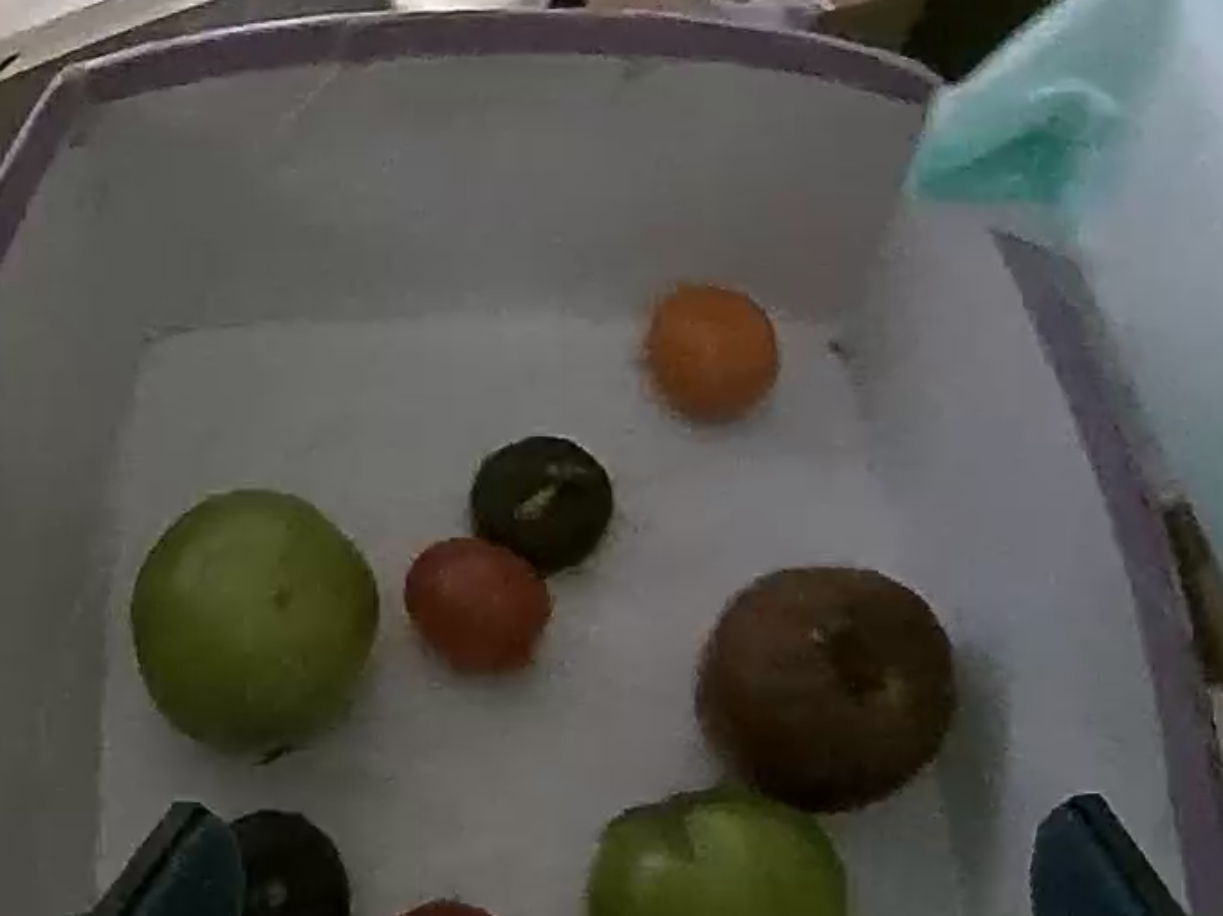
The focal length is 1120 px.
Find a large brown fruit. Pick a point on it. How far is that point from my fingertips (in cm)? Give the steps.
Where the fingertips would meet: at (648, 830), depth: about 12.9 cm
Large brown fruit: at (828, 673), depth: about 26.5 cm
Forward = object depth - fingertip depth = 26.5 - 12.9 = 13.6 cm
Right of the fingertips: about 4.5 cm
Down from the fingertips: about 0.0 cm
Total distance = sqrt(forward^2 + right^2 + down^2) = sqrt(13.6^2 + 4.5^2 + 0.0^2) = 14.3 cm
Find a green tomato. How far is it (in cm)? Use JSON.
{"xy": [718, 891], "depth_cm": 23.9}
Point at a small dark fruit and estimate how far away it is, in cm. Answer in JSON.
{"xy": [296, 891], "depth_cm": 25.4}
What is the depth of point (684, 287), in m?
0.37
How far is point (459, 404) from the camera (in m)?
0.35
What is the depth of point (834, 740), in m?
0.26
